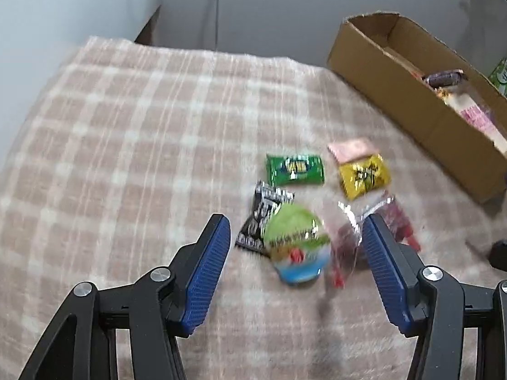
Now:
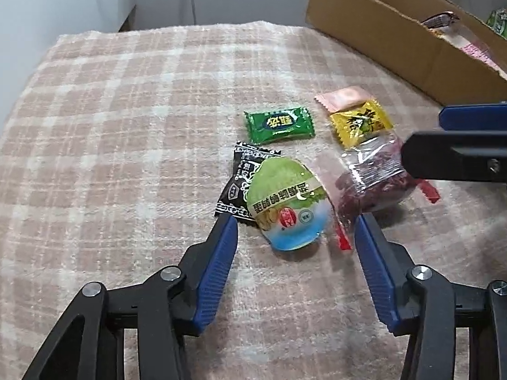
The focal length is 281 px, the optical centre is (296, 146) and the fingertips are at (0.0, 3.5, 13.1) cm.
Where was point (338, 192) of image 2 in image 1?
[339, 237]
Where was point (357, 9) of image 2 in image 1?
[375, 63]
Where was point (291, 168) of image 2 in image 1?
[303, 215]
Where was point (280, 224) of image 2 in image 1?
[289, 259]
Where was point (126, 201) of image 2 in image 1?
[157, 222]
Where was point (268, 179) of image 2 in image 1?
[283, 222]
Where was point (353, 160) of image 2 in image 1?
[354, 211]
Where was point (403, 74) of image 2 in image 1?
[407, 128]
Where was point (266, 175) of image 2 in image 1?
[283, 218]
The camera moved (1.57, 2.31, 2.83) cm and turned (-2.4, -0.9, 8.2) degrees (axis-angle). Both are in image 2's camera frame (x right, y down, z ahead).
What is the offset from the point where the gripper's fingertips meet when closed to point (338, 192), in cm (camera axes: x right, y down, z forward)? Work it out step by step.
In image 1: (339, 237)
Lens distortion: too large to triangulate
Depth by eye ≈ 13.9 cm
Right of the camera = (x − centre x) × depth ÷ focal length = (338 − 296) × 13.9 ÷ 281 = 2.1 cm
Down from the camera = (y − centre y) × depth ÷ focal length = (192 − 146) × 13.9 ÷ 281 = 2.3 cm
From the fingertips = (right, down, depth) − fingertips = (2.1, 2.3, 13.9) − (0.0, 3.5, 13.1) = (2.1, -1.2, 0.8) cm
Between the fingers? maybe
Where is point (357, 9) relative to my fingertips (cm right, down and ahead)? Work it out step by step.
In image 1: (375, 63)
Lens distortion: too large to triangulate
Depth by eye ≈ 24.2 cm
Right of the camera ≈ 5.8 cm
Down from the camera ≈ -13.2 cm
From the fingertips = (right, down, depth) − fingertips = (5.8, -13.2, 24.2) − (0.0, 3.5, 13.1) = (5.8, -16.7, 11.1) cm
Between the fingers? no
